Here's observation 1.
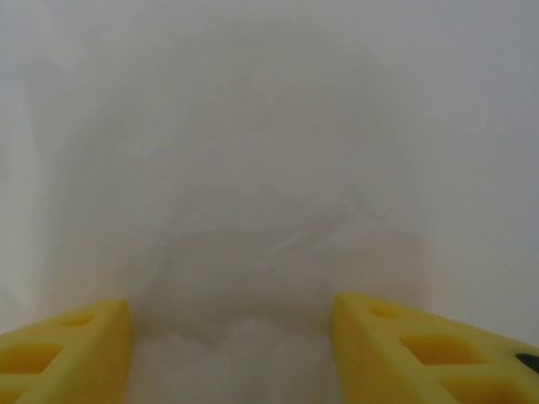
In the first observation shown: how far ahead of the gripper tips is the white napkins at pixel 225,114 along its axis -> ~0.8 in
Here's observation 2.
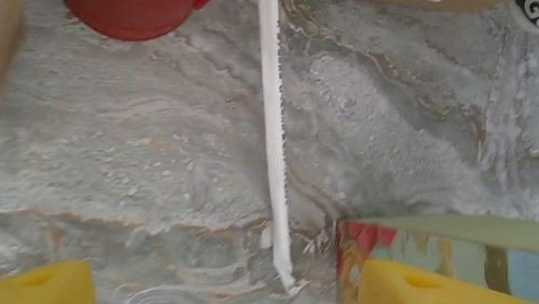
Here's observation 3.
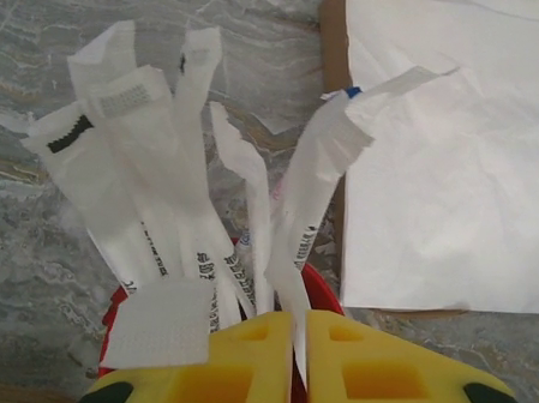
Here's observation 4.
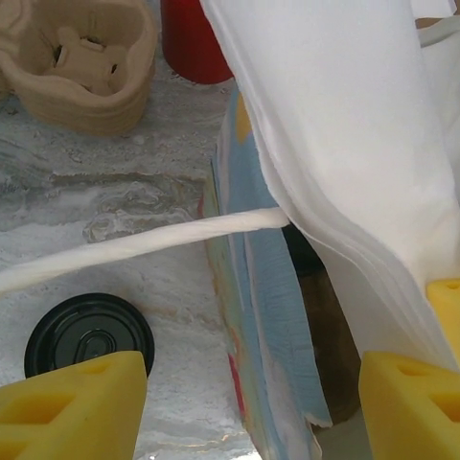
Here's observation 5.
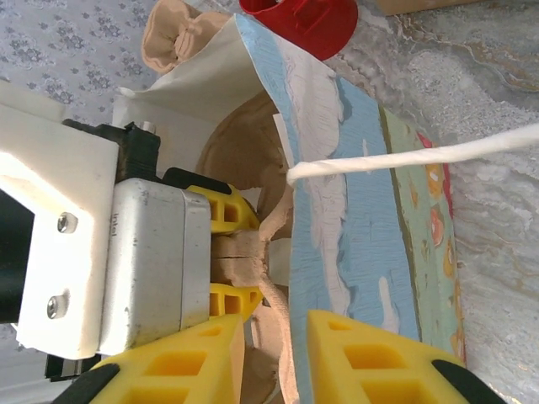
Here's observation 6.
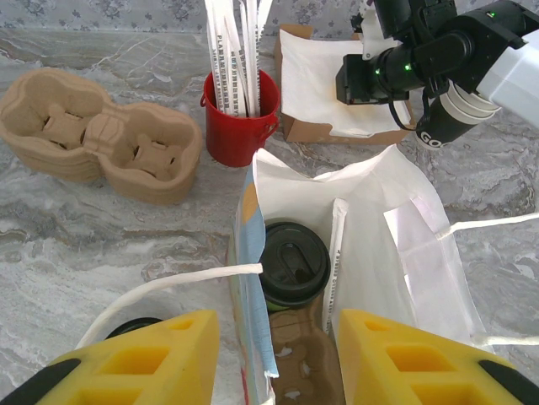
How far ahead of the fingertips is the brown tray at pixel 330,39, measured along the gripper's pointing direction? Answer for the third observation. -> ~9.6 in
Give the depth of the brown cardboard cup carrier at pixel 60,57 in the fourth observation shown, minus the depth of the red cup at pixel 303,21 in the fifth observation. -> -1.9 in
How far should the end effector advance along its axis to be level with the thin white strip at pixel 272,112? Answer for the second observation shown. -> ~6.4 in
